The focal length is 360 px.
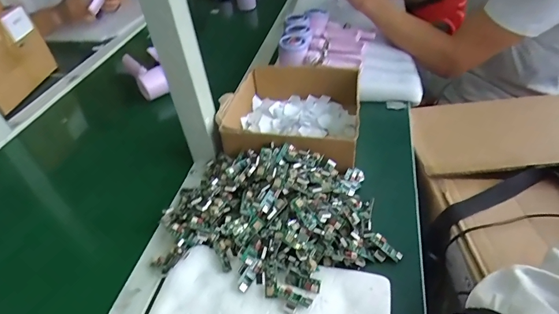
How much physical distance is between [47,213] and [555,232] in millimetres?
906

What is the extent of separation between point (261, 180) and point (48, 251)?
59.0 centimetres

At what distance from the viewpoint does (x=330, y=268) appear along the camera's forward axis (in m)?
0.409

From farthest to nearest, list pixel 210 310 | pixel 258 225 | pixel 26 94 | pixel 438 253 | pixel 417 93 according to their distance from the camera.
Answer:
pixel 26 94
pixel 417 93
pixel 438 253
pixel 258 225
pixel 210 310

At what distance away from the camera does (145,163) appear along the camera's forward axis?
784 mm

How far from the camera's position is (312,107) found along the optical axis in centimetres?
60.4

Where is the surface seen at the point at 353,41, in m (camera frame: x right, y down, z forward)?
(0.150, -0.233, 0.727)

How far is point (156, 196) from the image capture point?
0.803m

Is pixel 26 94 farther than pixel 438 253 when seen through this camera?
Yes

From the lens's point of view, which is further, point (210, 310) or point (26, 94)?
point (26, 94)

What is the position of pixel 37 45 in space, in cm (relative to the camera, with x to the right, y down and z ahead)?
(-54.0, -24.8, 79.9)

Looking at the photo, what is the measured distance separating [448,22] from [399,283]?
1.562 m

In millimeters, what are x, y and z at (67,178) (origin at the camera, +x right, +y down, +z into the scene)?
(-460, 47, 780)

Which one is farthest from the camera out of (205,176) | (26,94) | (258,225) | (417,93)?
(26,94)

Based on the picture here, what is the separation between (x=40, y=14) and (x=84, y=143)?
48.5 centimetres

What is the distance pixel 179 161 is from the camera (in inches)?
30.35

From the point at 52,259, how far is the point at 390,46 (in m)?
0.855

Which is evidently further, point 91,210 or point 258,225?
point 91,210

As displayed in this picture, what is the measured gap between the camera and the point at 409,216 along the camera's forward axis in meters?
0.597

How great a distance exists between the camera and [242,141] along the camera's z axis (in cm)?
51.5

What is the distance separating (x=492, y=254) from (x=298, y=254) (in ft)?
0.754

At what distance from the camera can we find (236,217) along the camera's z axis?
451 millimetres

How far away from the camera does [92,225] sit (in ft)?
2.643
